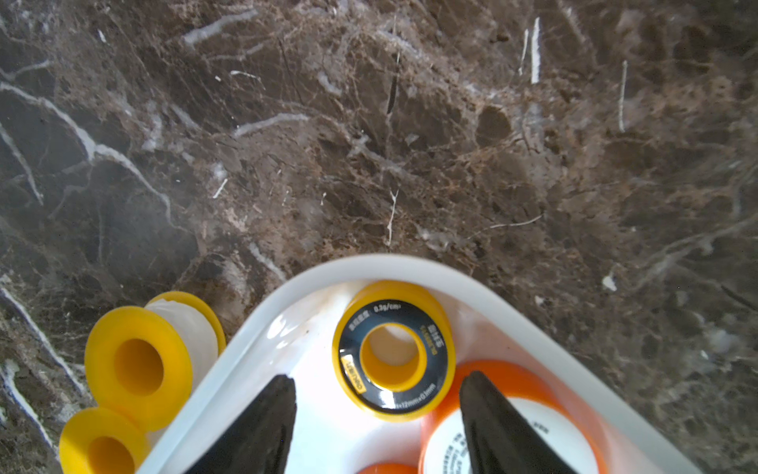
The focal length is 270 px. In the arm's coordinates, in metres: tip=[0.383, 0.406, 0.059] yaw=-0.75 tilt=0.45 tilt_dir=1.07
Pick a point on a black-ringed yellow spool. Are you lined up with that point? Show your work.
Black-ringed yellow spool: pixel (398, 390)
Spot straight below the gripper: (388, 341)
Offset right in the image ≈ 0.006 m
Offset up in the image ≈ -0.014 m
Image right, in the arm's axes = (cos(yaw), sin(yaw)) = (cos(-0.75), sin(-0.75)) = (0.732, -0.682)
Image up, in the arm's axes = (-sin(yaw), cos(yaw)) = (0.682, 0.732)
Move = offset right × image right + offset up × image up = 0.006 × (0.732, -0.682) + (-0.014) × (0.682, 0.732) = (-0.005, -0.014) m
New position = tip + move = (0.383, 0.406) + (-0.005, -0.014) = (0.378, 0.392) m
Length of the move = √((-0.005)² + (-0.014)²) = 0.015 m
Lined up (within 0.02 m)? 0.015 < 0.02, so yes
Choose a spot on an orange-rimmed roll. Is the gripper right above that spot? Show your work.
Orange-rimmed roll: pixel (530, 395)
Spot straight below the gripper: (388, 341)
Offset right in the image ≈ 0.057 m
Offset up in the image ≈ -0.007 m
Image right, in the arm's axes = (cos(yaw), sin(yaw)) = (cos(-0.75), sin(-0.75)) = (0.732, -0.682)
Image up, in the arm's axes = (-sin(yaw), cos(yaw)) = (0.682, 0.732)
Move = offset right × image right + offset up × image up = 0.057 × (0.732, -0.682) + (-0.007) × (0.682, 0.732) = (0.037, -0.044) m
New position = tip + move = (0.383, 0.406) + (0.037, -0.044) = (0.420, 0.362) m
Length of the move = √(0.037² + (-0.044)²) = 0.057 m
Lined up (within 0.02 m)? 0.057 ≥ 0.02, so no
